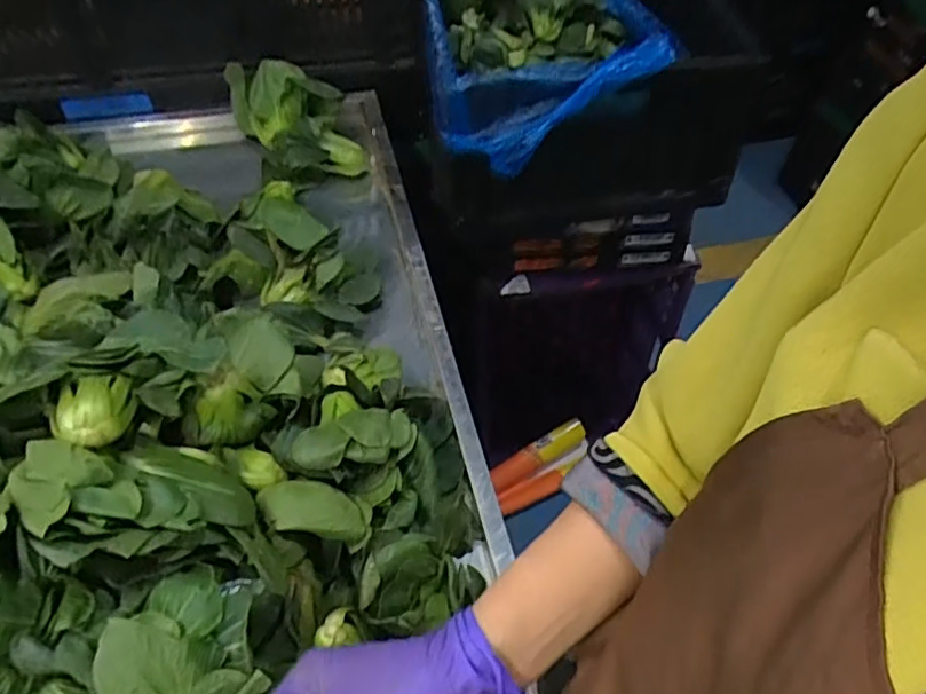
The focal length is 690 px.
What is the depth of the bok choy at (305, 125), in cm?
85.6
